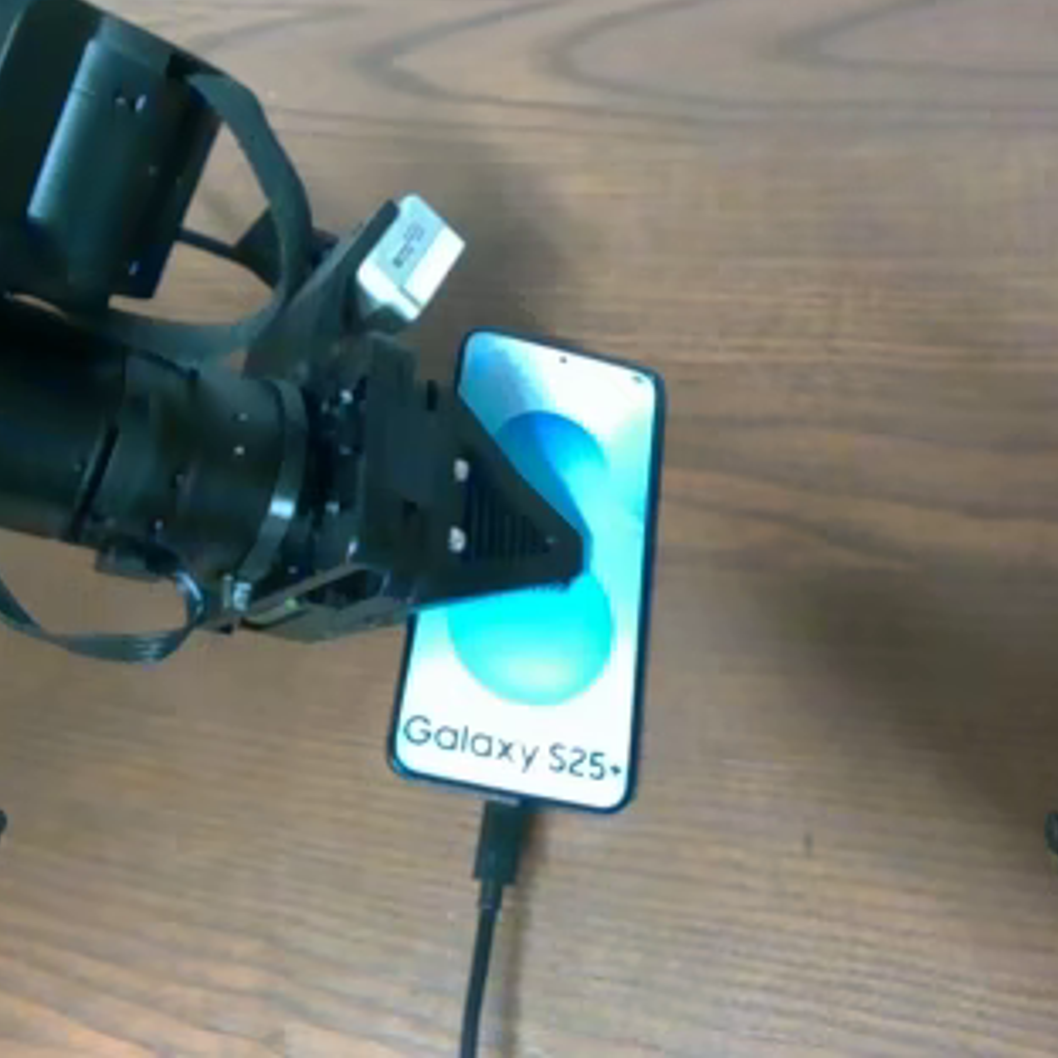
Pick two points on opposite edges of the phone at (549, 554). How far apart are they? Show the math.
Actual size ≈ 15.1 cm
Opposite edges: (505, 796), (587, 356)
Apparent size = √((587 − 505)² + (796 − 356)²) = 448 px
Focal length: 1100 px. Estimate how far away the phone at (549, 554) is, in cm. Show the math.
Distance = focal length × actual size ÷ apparent size = 1100 × 15.1 ÷ 448 = 37.1 cm
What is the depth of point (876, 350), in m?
0.395
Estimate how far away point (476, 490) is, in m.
0.313
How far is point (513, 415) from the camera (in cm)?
37.7
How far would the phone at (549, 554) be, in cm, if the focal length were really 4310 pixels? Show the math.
Distance = focal length × actual size ÷ apparent size = 4310 × 15.1 ÷ 448 = 145.3 cm
